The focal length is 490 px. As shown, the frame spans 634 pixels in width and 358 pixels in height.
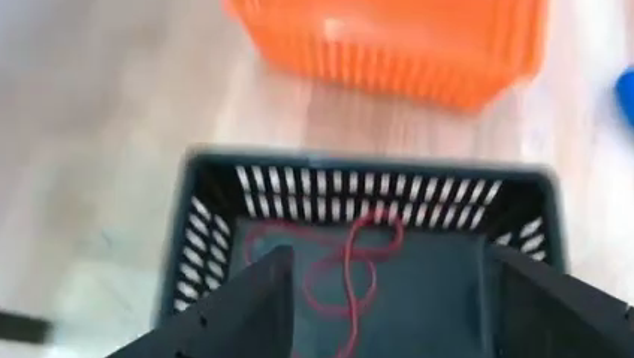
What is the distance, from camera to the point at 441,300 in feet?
0.757

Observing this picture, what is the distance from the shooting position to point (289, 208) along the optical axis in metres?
0.235

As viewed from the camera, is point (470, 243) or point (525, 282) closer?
point (525, 282)

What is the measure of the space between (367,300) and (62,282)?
0.149m

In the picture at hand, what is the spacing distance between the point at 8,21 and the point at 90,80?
0.072 metres

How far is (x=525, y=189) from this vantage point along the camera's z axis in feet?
0.664

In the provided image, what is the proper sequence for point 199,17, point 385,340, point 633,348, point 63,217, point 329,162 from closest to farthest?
point 633,348 → point 329,162 → point 385,340 → point 63,217 → point 199,17

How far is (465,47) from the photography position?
0.941ft

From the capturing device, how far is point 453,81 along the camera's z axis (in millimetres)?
238

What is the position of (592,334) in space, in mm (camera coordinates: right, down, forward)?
(39, 22, 66)

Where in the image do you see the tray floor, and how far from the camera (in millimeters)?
(423, 330), 226 millimeters

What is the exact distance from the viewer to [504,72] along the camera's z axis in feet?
0.706

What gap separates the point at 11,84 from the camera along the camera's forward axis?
28.8cm

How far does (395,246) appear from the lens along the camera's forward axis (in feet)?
0.787

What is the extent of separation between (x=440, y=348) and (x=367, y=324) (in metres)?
0.036

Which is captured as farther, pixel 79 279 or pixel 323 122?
pixel 323 122

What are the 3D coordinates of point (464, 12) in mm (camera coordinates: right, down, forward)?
(92, -104, 296)

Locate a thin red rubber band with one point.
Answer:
[352, 279]

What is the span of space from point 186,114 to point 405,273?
0.489 feet
